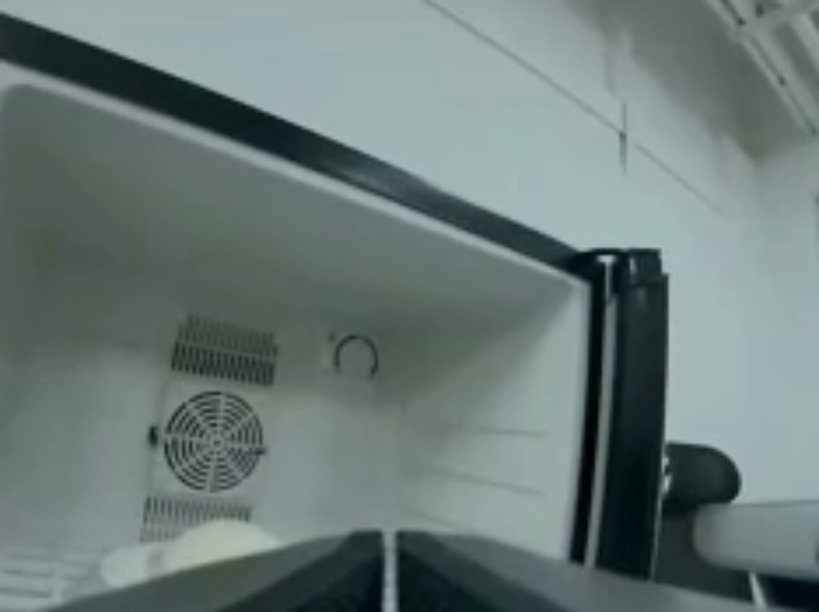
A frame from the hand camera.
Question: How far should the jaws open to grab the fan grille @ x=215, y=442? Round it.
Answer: 8 cm

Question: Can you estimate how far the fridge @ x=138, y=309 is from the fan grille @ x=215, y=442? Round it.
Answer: 12 cm

